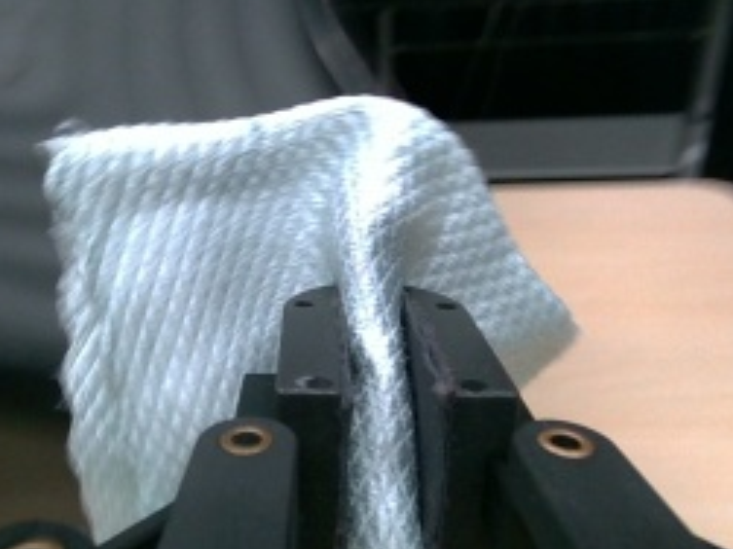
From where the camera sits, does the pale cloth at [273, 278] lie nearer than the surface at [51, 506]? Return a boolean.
True
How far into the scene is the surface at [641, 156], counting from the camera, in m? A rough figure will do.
1.73 meters
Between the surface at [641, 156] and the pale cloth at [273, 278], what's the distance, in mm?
1817 millimeters
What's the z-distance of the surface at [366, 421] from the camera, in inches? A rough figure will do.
3 inches
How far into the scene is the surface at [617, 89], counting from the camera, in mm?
1695 millimeters
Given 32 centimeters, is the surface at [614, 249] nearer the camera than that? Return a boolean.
False
